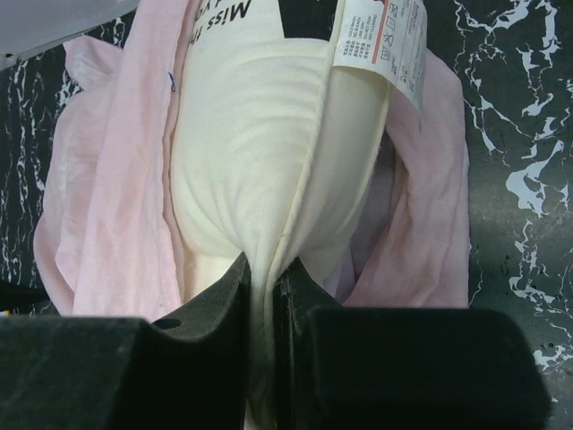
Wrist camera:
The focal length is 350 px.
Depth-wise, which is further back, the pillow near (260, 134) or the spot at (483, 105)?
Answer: spot at (483, 105)
